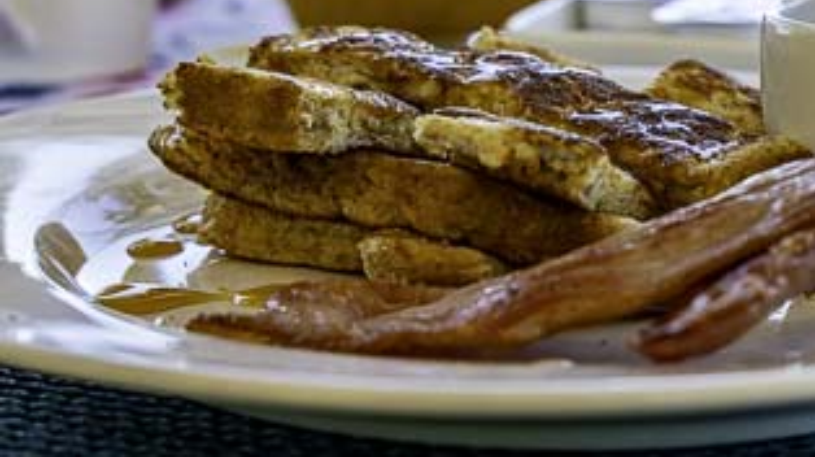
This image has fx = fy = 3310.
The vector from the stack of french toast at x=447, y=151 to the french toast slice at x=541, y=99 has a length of 1.6 in.
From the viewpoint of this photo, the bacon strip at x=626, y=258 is 24.0 in away.
